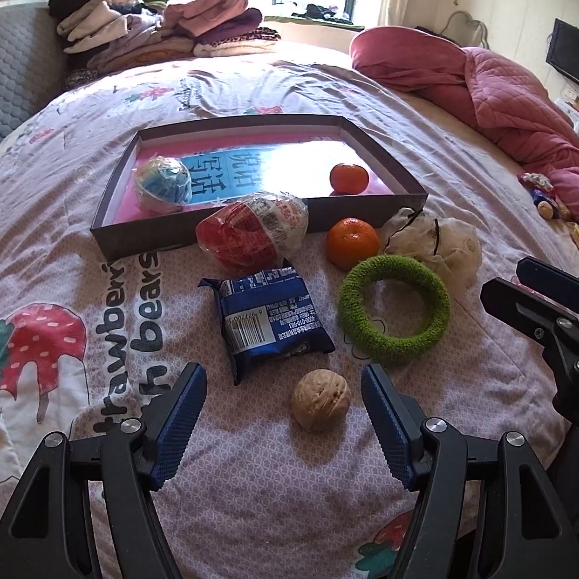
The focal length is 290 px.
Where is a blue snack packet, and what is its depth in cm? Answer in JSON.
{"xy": [266, 310], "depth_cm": 16.5}
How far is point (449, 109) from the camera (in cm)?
63.3
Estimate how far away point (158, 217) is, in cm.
19.5
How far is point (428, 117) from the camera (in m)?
0.552
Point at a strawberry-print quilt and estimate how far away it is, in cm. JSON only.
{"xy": [261, 514], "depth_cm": 11.8}
